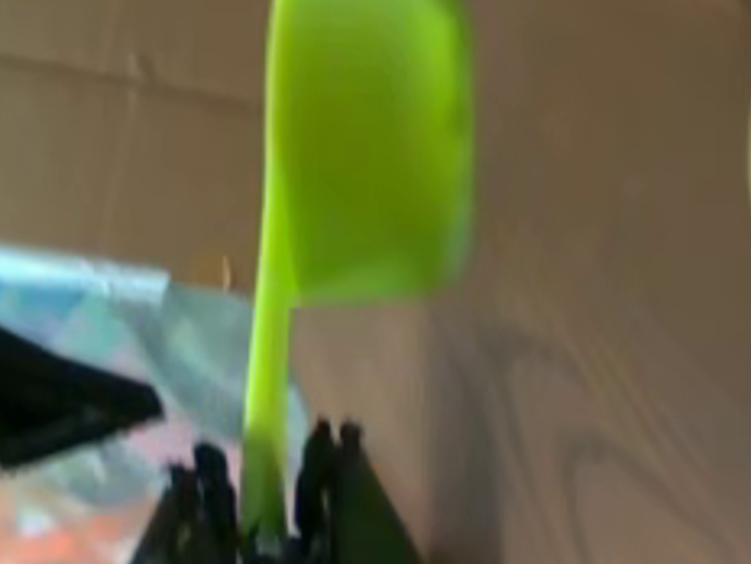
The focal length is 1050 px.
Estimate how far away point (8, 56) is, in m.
1.01
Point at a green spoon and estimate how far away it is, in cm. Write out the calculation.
Pixel: (367, 98)
Endpoints: (262, 243), (459, 256)
Apparent size = √((459 − 262)² + (256 − 243)²) = 197 px
True size ≈ 2.1 cm
Distance = focal length × true size / apparent size = 1050 × 2.1 / 197 = 11.2 cm
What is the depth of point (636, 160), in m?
0.49
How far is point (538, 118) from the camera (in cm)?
59.2
